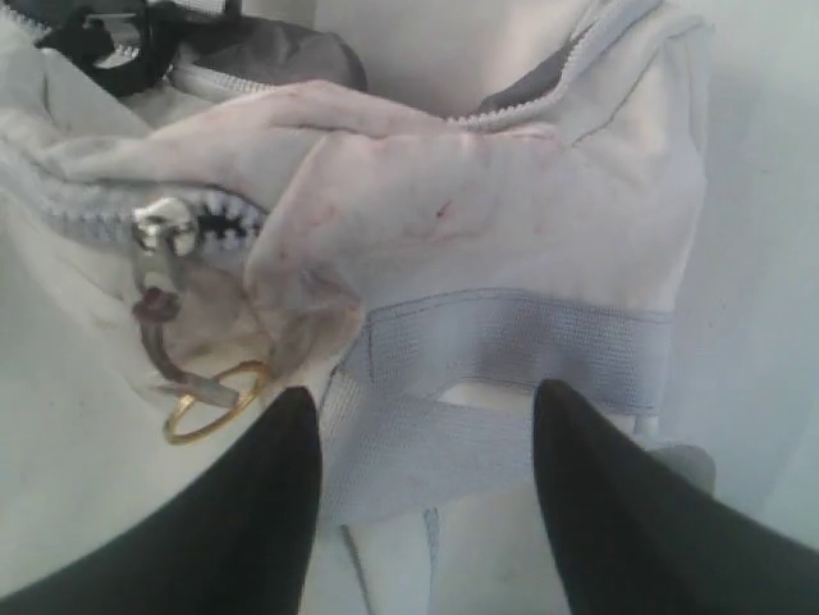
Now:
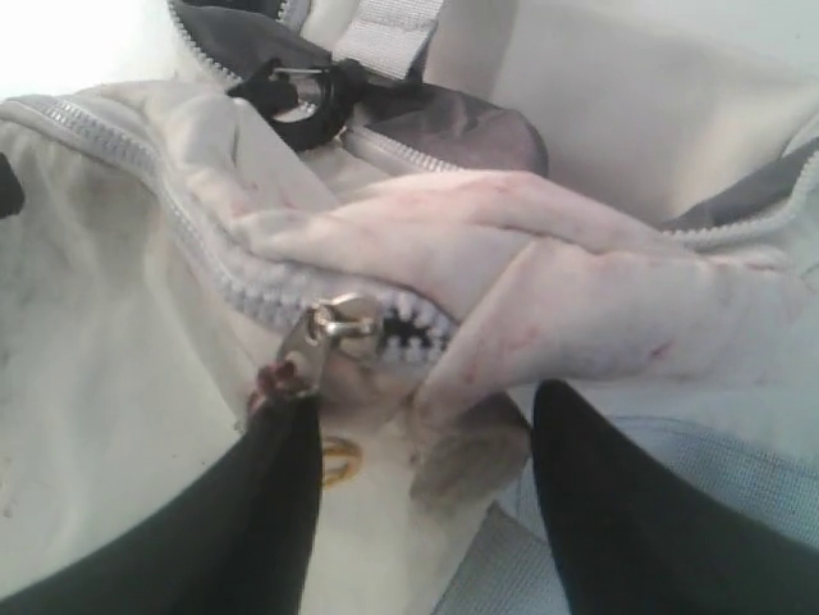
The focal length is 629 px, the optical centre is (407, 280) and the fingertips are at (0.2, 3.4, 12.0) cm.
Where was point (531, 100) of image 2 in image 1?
[347, 23]
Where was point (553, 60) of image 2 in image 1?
out of view
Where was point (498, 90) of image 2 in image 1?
[317, 16]
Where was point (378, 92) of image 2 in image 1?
[199, 30]
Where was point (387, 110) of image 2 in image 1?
[210, 46]
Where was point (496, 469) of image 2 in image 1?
[336, 338]
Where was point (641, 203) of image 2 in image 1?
[455, 105]
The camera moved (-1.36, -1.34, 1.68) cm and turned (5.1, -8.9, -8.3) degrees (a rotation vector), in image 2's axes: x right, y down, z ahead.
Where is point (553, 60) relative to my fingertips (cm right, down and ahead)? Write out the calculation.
Same point in image 1: out of view, so can't triangulate
Estimated depth ~ 24.1 cm
Right of the camera ~ 5.5 cm
Down from the camera ~ -8.3 cm
Offset = (right, down, depth) - fingertips = (5.5, -8.3, 24.1) - (0.2, 3.4, 12.0) = (5.3, -11.7, 12.1) cm
Between the fingers? no
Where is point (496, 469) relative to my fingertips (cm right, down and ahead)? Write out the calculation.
Same point in image 1: (336, 338)
Lens distortion: small
Without the rotation = (336, 338) rotated by (-5.1, 8.9, 8.3) degrees = (422, 391)
Parallax in y = 391 - 469 = -78 px
Pixels from centre = 391 - 280 = 111 px
Depth = (focal length * move down - pixels from centre * move ahead) / parallax = (629 * (-1.34) - 111 * 1.68) / (-78) = (-842.86 - 186.48) / (-78) = -1029.34 / (-78) = 13.2 cm
Right of the camera = (x - centre x) * depth / focal length = (496 - 407) * 13.2 / 629 = 1.9 cm
Down from the camera = (y - centre y) * depth / focal length = (469 - 280) * 13.2 / 629 = 4.0 cm
Offset = (right, down, depth) - fingertips = (1.9, 4.0, 13.2) - (0.2, 3.4, 12.0) = (1.7, 0.6, 1.2) cm
Between the fingers? maybe
